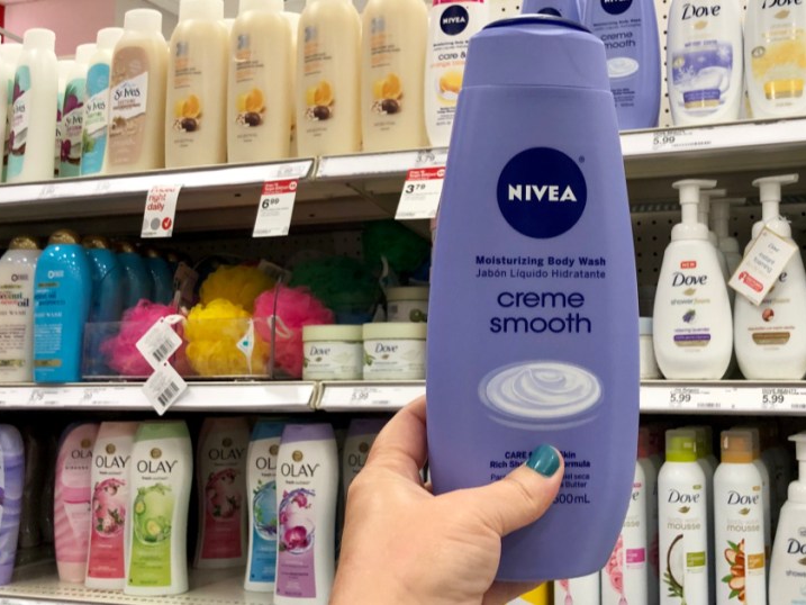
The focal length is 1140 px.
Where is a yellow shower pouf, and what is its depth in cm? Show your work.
Location: (223, 340)
Endpoints: (189, 313), (261, 373)
Size in pixels = √((261 - 189)² + (373 - 313)²) = 94 px
Physical size ≈ 11.1 cm
Distance = focal length × physical size / size in pixels = 1140 × 11.1 / 94 = 134.6 cm
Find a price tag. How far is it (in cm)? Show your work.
Location: (762, 265)
Endpoints: (743, 295), (781, 236)
Size in pixels = √((781 - 743)² + (295 - 236)²) = 70 px
Physical size ≈ 7.2 cm
Distance = focal length × physical size / size in pixels = 1140 × 7.2 / 70 = 117.3 cm
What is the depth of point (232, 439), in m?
1.507
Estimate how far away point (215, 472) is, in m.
1.483
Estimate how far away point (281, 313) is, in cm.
134.5
